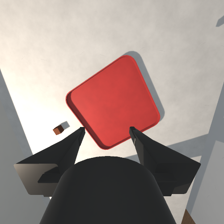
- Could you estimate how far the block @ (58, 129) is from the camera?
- 318 mm
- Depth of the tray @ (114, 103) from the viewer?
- 330 mm
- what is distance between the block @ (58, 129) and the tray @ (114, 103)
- 218 mm
